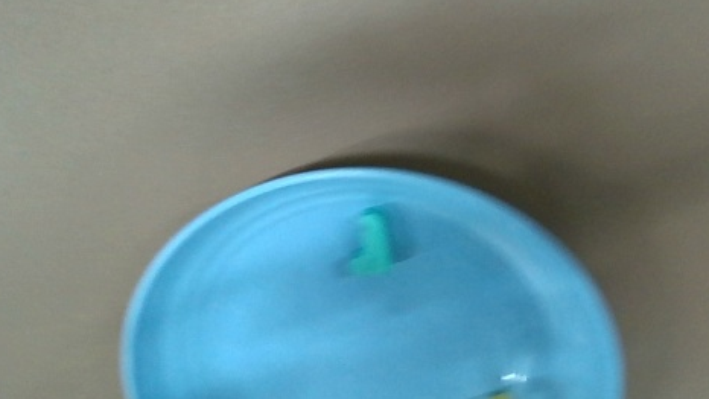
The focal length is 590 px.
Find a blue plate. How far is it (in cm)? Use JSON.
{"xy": [349, 309], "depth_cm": 24.1}
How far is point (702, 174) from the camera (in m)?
0.220
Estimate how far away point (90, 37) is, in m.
0.205
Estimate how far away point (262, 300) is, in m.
0.239
